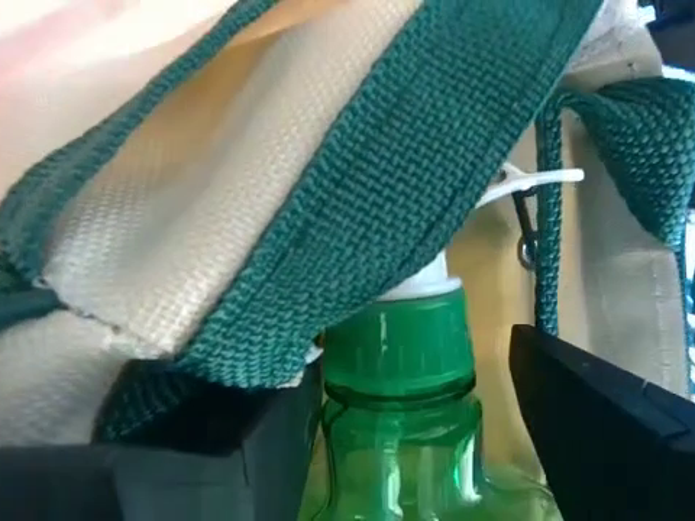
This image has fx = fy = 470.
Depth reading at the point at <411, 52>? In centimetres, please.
Around 6 cm
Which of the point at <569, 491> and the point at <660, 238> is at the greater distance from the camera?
The point at <660, 238>
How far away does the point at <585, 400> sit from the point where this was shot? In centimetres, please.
Around 7 cm
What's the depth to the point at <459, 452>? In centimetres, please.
Around 9 cm
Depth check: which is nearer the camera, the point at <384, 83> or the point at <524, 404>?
The point at <384, 83>
